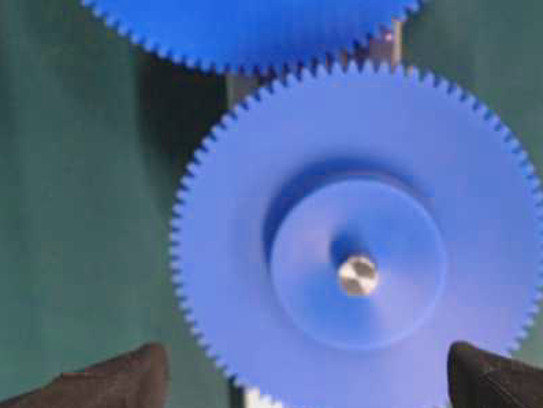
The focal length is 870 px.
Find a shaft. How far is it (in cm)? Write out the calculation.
Position in the image: (357, 277)
Edge pixels: (358, 253), (358, 295)
Span in pixels = 295 − 253 = 42 px
Actual span ≈ 1.3 cm
Depth = focal length × actual span ÷ span in pixels = 870 × 1.3 ÷ 42 = 26.9 cm
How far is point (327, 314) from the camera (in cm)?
28.1
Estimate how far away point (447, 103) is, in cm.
26.9
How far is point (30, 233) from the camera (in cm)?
34.9
